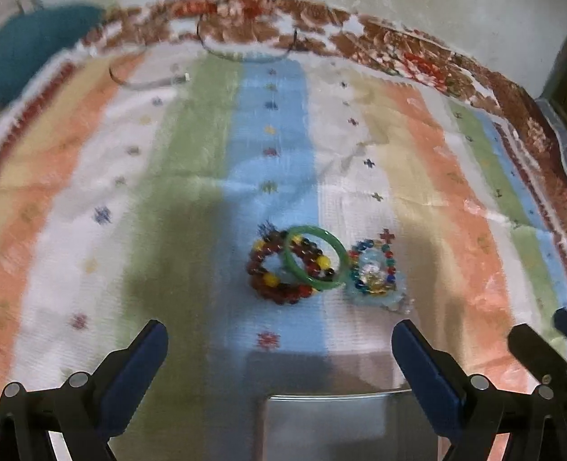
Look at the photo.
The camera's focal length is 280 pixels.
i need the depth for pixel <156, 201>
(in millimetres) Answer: Pixel <156, 201> sits about 286 mm away.
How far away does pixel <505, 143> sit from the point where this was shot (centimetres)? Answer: 58.1 cm.
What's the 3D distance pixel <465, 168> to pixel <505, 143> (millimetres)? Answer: ~344 mm
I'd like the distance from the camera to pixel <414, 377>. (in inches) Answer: 3.3 in, roughly.
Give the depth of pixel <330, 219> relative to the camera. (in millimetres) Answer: It's roughly 316 mm from the lens.
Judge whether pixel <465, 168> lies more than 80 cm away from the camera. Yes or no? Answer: No.
